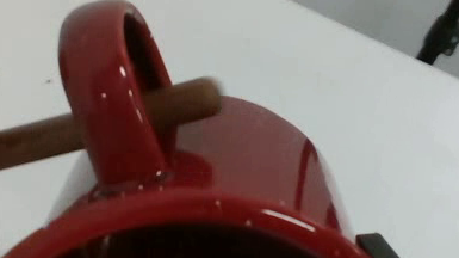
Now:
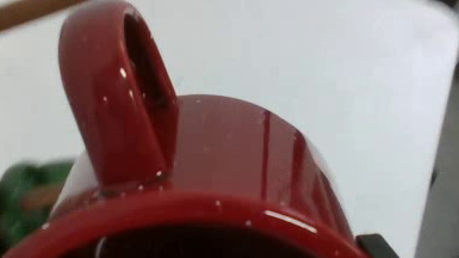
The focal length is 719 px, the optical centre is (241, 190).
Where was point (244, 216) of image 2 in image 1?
moved
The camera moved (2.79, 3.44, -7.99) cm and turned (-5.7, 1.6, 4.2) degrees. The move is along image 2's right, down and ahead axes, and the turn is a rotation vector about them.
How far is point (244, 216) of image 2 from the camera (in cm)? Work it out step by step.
In image 1: it moved, so can't triangulate
Depth: about 12.9 cm
